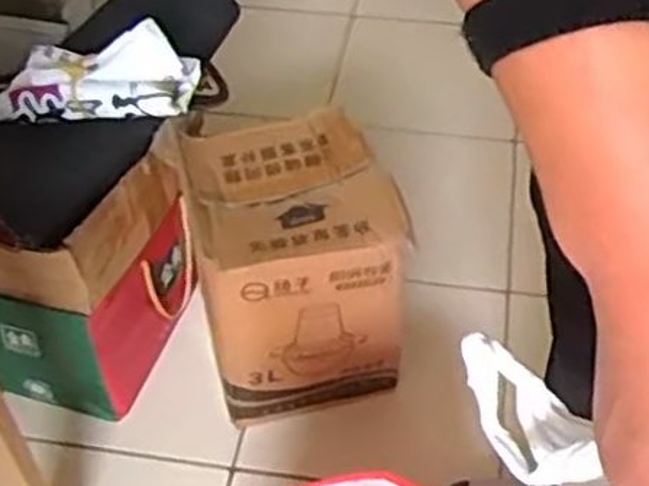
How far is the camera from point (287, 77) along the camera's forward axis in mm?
1623

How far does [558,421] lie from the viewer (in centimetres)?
46.1

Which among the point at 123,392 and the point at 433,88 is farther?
the point at 433,88

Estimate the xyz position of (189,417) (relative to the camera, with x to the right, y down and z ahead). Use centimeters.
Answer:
(-16.5, 21.3, 116.3)

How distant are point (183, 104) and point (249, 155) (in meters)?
0.096

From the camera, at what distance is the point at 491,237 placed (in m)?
1.393

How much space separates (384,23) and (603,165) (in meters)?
1.474

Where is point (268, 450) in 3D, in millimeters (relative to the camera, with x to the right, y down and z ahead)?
(-65, 244, 1113)

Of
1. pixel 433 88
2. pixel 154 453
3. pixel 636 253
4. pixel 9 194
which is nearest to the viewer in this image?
pixel 636 253

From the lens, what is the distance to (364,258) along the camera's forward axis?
0.937m

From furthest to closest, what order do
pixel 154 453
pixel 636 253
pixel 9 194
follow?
1. pixel 154 453
2. pixel 9 194
3. pixel 636 253

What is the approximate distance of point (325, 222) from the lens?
3.092ft

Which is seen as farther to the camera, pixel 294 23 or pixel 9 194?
pixel 294 23

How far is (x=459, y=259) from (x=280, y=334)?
18.03 inches

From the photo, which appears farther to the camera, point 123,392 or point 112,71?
point 123,392

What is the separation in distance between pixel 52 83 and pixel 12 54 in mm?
360

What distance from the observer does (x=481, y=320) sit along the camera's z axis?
1229 millimetres

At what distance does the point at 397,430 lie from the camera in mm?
1117

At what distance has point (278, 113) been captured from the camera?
1.600 meters

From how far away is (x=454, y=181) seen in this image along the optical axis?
58.16 inches

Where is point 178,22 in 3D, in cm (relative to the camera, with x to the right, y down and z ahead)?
(-17.1, -26.0, 109.7)

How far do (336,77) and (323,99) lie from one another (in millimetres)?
49

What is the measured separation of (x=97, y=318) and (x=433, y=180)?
644mm
